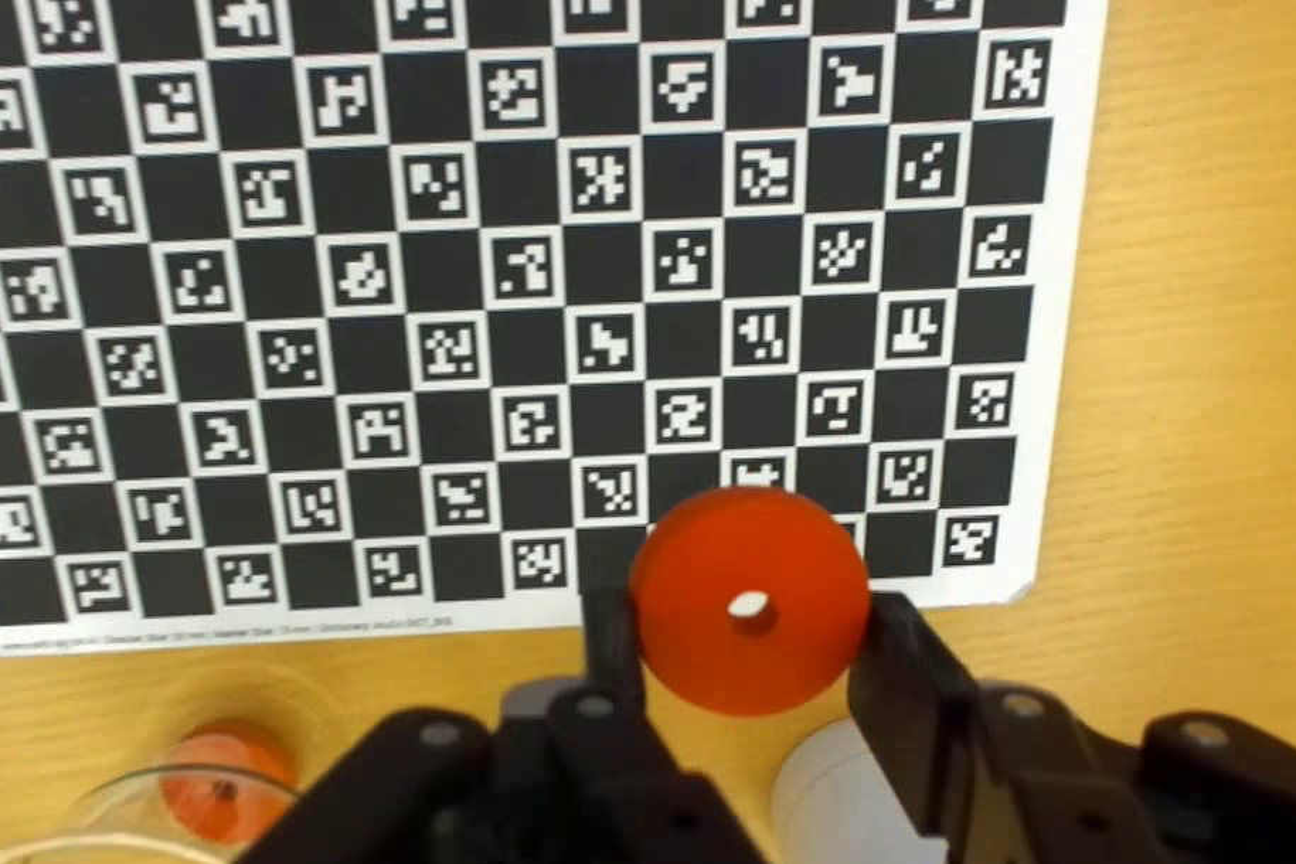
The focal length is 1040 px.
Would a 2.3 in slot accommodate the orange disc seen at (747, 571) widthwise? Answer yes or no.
yes
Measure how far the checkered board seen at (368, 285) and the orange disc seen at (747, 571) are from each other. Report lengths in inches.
approx. 5.6 in
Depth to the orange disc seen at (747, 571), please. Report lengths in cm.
approx. 15.9 cm
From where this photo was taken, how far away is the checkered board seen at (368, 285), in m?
approx. 0.258 m
